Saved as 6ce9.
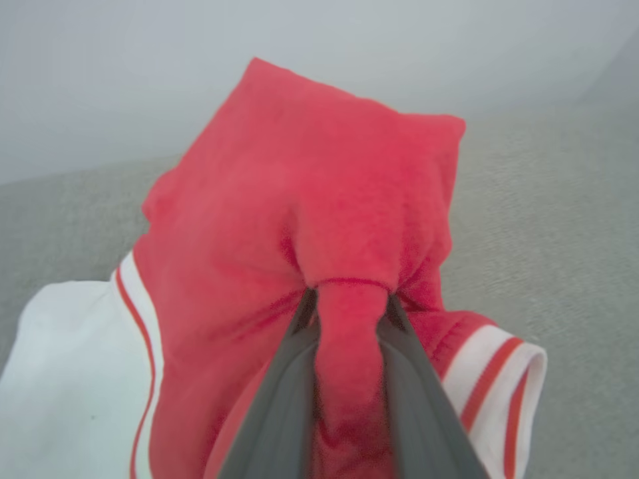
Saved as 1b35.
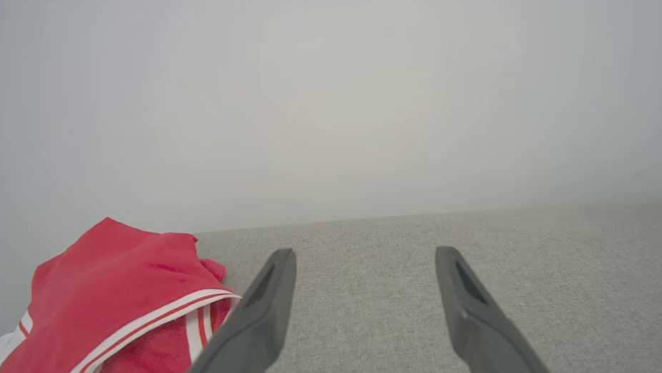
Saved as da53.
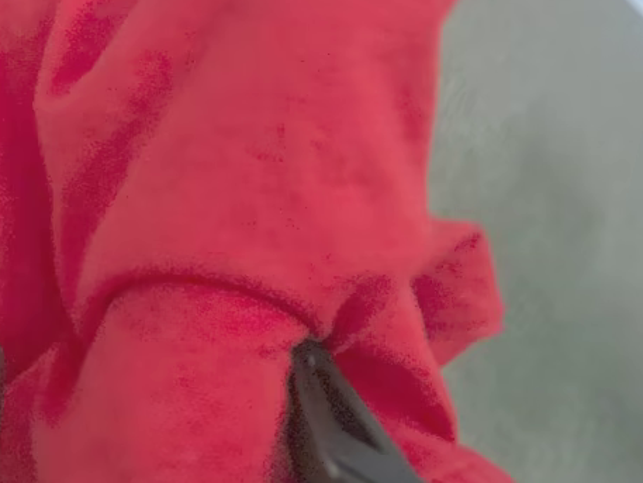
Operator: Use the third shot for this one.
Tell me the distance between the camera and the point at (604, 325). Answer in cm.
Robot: Depth: 29.5 cm.
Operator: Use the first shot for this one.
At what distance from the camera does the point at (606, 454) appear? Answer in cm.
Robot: Roughly 16.7 cm.
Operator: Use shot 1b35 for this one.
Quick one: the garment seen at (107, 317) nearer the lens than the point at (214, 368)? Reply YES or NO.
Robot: NO
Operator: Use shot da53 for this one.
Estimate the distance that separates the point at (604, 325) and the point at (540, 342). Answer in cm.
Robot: Around 4.4 cm, point to point.
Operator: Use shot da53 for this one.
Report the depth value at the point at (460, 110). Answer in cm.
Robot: It's roughly 30.4 cm from the lens.
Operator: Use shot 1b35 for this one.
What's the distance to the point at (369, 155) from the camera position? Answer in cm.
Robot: I'd say 55.6 cm.
